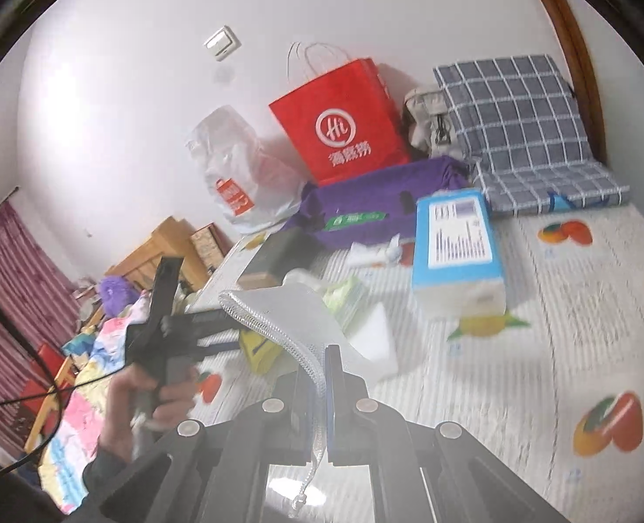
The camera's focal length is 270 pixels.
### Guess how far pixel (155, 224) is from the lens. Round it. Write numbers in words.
forty-six inches

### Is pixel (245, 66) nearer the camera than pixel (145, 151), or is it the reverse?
pixel (245, 66)

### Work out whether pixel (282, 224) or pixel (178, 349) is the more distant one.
pixel (282, 224)

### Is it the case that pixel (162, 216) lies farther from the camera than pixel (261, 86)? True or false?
true

